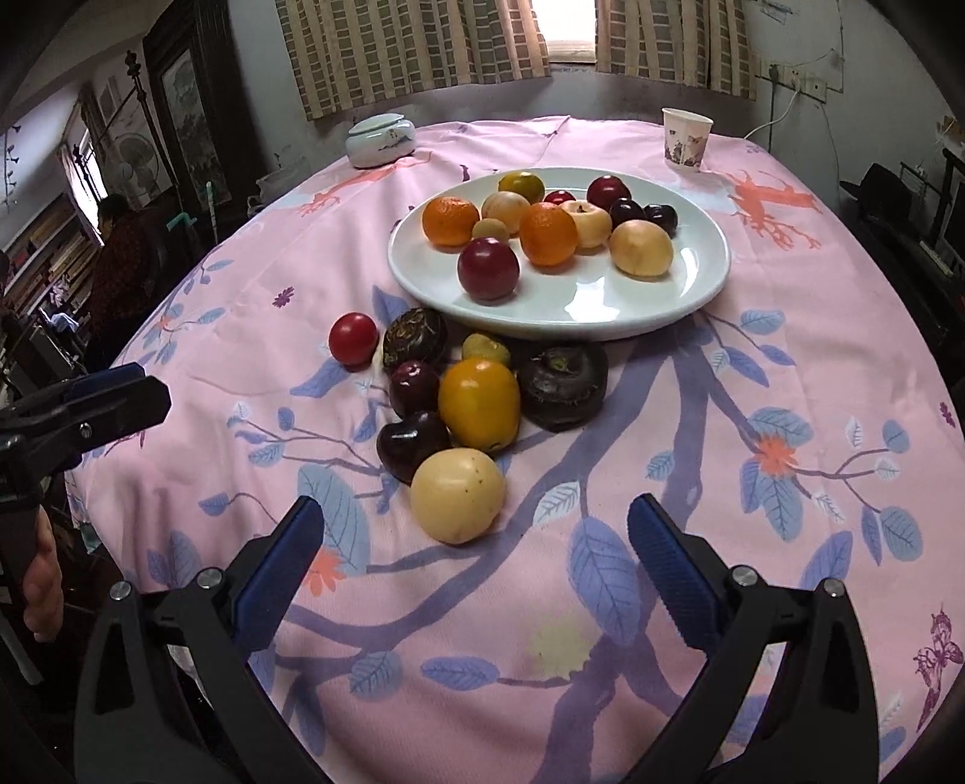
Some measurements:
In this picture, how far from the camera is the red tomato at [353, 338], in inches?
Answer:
8.4 inches
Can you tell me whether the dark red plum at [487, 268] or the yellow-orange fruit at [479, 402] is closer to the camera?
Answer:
The yellow-orange fruit
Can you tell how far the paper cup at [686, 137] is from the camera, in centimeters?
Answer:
33.6 centimeters
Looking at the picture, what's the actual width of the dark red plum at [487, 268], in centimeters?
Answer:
3.8 centimeters
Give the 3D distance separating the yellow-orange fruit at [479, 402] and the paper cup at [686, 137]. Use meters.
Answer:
0.464 meters
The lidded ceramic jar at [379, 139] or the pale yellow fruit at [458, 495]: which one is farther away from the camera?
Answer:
The lidded ceramic jar
